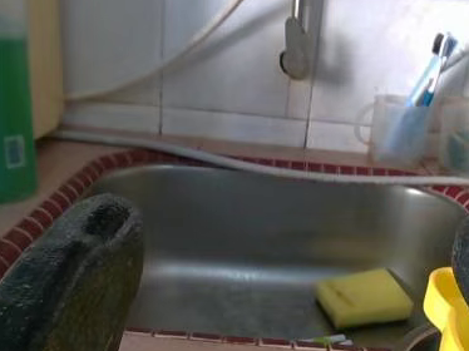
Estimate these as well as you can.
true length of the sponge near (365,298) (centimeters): 10.1
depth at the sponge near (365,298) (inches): 22.7
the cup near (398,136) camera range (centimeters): 59.9
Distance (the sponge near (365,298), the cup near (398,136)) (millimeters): 195
